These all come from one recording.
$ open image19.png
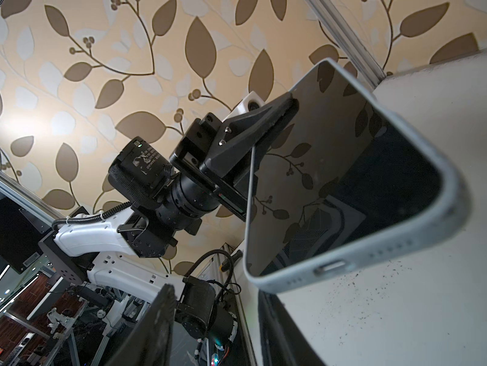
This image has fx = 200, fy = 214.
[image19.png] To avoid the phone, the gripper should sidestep left.
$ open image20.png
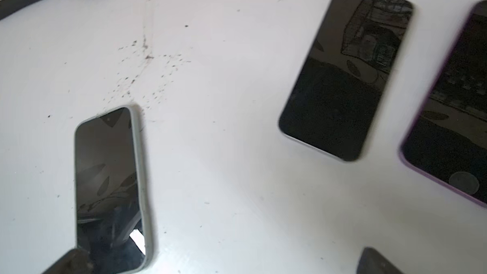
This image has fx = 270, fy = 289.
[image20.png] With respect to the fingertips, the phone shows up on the right side of the frame.
